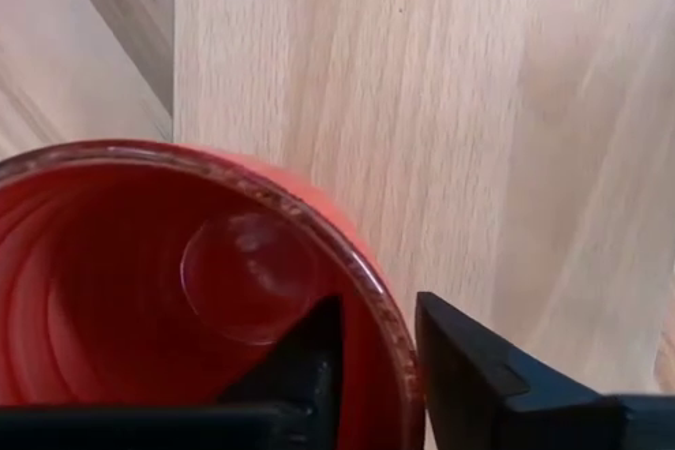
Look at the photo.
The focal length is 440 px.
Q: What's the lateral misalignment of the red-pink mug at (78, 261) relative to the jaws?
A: 7.5 centimeters left
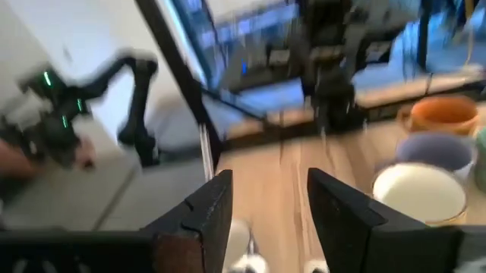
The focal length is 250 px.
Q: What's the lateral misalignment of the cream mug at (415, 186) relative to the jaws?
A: 19.0 centimeters right
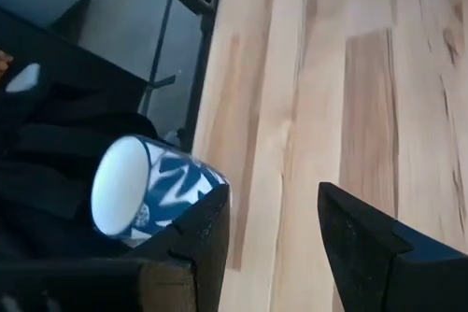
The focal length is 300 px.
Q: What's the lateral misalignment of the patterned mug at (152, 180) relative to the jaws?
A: 8.0 centimeters left
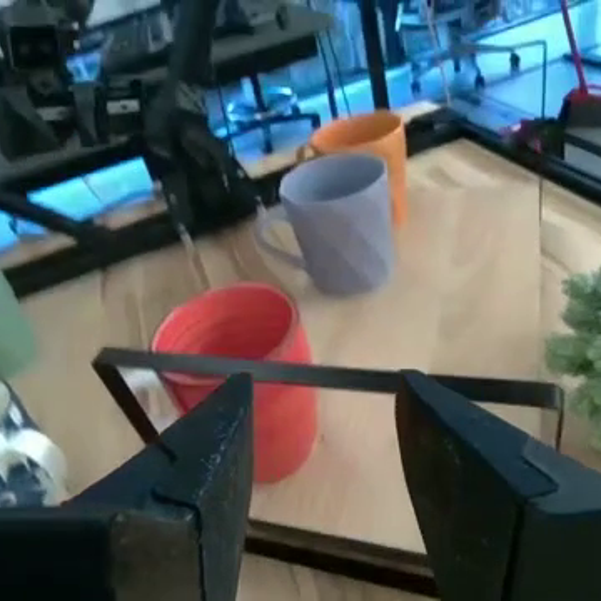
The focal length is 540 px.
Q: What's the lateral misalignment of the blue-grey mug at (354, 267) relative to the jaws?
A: 5.2 centimeters right
